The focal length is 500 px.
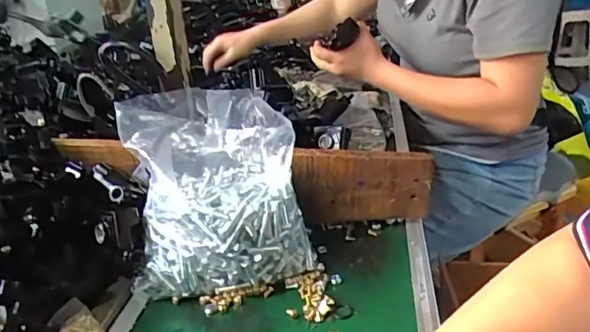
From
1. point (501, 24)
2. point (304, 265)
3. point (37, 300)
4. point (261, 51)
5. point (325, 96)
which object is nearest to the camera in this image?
point (37, 300)

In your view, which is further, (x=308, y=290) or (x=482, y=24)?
(x=482, y=24)

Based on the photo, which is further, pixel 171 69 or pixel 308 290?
pixel 171 69

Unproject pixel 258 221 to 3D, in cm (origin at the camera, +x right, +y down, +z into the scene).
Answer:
(-3.2, 4.9, 43.4)

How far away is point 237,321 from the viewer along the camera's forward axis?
0.441 m

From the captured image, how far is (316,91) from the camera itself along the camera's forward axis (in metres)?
0.927

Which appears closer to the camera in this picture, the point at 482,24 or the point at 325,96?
the point at 482,24

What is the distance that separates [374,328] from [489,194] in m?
0.534

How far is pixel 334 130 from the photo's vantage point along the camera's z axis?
63.0cm

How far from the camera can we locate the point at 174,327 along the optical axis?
0.433 metres

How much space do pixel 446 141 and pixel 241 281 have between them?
549 millimetres

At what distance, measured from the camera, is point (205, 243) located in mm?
427

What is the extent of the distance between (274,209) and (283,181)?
34 millimetres

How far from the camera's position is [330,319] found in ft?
1.414

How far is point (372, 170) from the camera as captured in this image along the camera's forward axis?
520 millimetres

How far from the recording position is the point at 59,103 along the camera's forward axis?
719 millimetres

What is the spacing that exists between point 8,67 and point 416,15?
0.613 meters

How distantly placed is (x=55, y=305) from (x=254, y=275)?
171 millimetres

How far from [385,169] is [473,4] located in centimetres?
35.9

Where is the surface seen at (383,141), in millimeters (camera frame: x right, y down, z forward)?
(131, -36, 733)

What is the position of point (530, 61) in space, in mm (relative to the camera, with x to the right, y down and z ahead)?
(330, -147, 695)

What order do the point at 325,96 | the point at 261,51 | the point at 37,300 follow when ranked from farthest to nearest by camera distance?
the point at 261,51, the point at 325,96, the point at 37,300

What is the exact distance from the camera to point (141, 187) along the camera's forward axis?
53.0 cm
